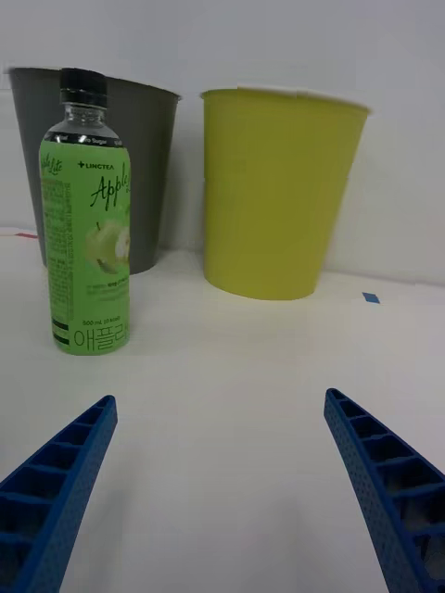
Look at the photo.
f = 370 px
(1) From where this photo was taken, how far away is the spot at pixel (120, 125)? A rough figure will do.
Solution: 39 centimeters.
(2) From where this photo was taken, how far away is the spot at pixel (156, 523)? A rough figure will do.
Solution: 17 centimeters.
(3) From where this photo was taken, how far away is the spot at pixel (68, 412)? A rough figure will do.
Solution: 24 centimeters.
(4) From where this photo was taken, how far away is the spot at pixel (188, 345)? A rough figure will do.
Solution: 33 centimeters.
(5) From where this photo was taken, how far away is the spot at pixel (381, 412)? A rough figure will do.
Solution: 27 centimeters.
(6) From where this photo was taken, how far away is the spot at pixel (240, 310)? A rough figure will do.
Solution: 42 centimeters.
